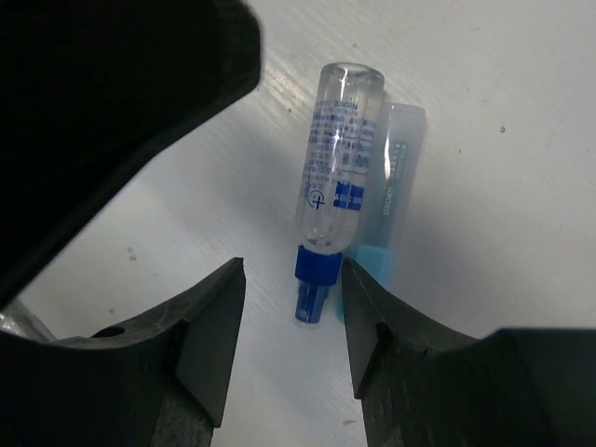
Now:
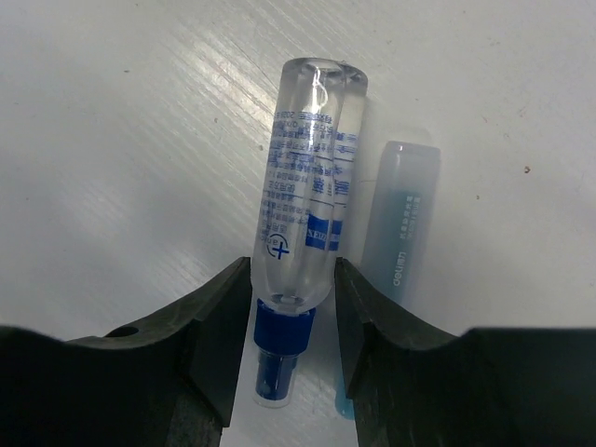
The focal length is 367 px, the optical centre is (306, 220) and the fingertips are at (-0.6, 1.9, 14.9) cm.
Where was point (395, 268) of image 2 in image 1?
[384, 200]
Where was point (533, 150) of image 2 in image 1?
[508, 113]
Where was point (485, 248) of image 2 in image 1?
[465, 192]
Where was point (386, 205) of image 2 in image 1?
[381, 154]
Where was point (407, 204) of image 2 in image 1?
[395, 150]
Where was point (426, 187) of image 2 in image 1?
[413, 138]
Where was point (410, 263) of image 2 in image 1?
[398, 197]
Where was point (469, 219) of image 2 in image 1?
[452, 168]
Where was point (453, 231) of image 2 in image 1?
[437, 177]
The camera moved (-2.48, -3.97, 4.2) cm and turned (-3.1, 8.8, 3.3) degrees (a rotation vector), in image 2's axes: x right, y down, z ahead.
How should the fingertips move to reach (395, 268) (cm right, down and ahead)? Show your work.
In image 1: (384, 200)
Lens distortion: small
Without the rotation = (384, 200) rotated by (3.1, -8.8, -3.3) degrees = (325, 178)
Shift in y = 178 - 268 = -90 px
Pixels from centre = 178 - 220 = -42 px
Depth = (focal length * move down - pixels from centre * move ahead) / shift = (367 * (-3.97) - (-42) * 4.2) / (-90) = (-1456.99 - (-176.4)) / (-90) = -1280.59 / (-90) = 14.2 cm
Right of the camera = (x - centre x) * depth / focal length = (395 - 306) * 14.2 / 367 = 3.4 cm
Down from the camera = (y - centre y) * depth / focal length = (268 - 220) * 14.2 / 367 = 1.9 cm
From the fingertips = (right, down, depth) - fingertips = (3.4, 1.9, 14.2) - (-0.6, 1.9, 14.9) = (4.0, 0.0, -0.7) cm
Between the fingers? maybe
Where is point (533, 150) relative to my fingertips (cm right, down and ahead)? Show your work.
In image 1: (508, 113)
Lens distortion: small
Without the rotation = (508, 113) rotated by (3.1, -8.8, -3.3) degrees = (436, 90)
Shift in x = 436 - 533 = -97 px
Pixels from centre = 436 - 306 = 130 px
Depth = (focal length * move right - pixels from centre * move ahead) / shift = (367 * (-2.48) - 130 * 4.2) / (-97) = (-910.16 - 546) / (-97) = -1456.16 / (-97) = 15.0 cm
Right of the camera ~ 9.4 cm
Down from the camera ~ -2.9 cm
From the fingertips = (right, down, depth) - fingertips = (9.4, -2.9, 15.0) - (-0.6, 1.9, 14.9) = (10.0, -4.8, 0.1) cm
Between the fingers? no
